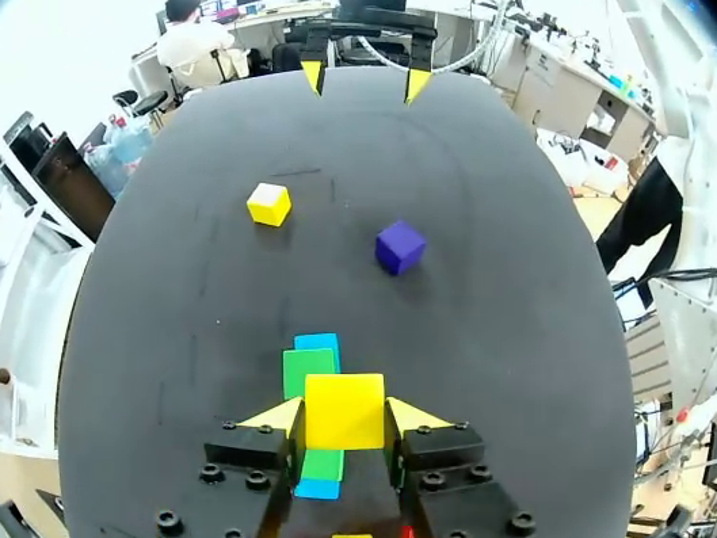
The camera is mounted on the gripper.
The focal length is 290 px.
Operator: Given point (285, 229) and point (506, 441), return the one closer to the camera.
Robot: point (506, 441)
Operator: Measure point (285, 229) to point (414, 311), straight line. Report lengths in centimeters. Roughly is fine. Write numbers in words.
Robot: fifteen centimetres
Operator: How far is point (527, 138) located from point (386, 302) in centimeters? Roughly is fine. Write numbers in words.
Robot: forty centimetres
Operator: How far back from the lens is point (386, 302) in centimeters? Roughly is fine. Write numbers in words.
Robot: twenty-four centimetres
